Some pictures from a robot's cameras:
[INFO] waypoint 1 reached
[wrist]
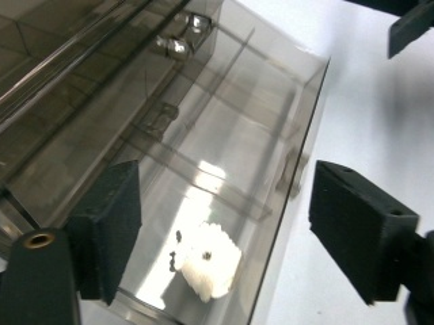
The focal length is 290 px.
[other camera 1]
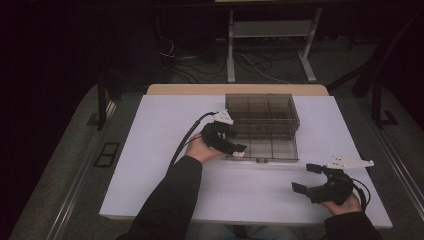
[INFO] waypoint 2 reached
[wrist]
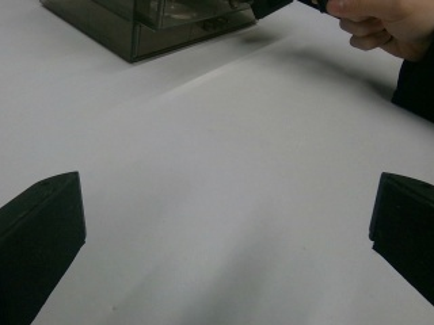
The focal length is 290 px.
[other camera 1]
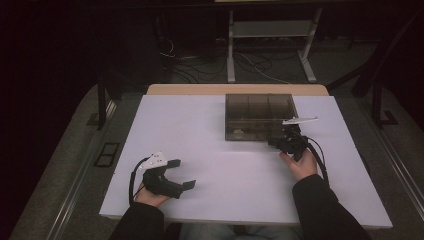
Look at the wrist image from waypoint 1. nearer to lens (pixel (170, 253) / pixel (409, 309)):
pixel (409, 309)
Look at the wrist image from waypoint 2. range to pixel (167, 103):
22.8 centimeters
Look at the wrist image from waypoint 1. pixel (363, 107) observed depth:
27.7 centimeters
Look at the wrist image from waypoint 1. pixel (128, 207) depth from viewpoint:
8.6 centimeters
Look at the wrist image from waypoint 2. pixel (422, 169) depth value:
26.0 centimeters
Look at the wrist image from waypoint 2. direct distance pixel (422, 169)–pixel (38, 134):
29.8 centimeters
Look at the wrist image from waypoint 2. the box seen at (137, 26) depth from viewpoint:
23.1 centimeters
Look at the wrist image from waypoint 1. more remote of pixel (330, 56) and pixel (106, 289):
pixel (330, 56)
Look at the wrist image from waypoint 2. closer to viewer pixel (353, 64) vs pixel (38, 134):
pixel (38, 134)
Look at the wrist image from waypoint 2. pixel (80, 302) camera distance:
11.7 centimeters
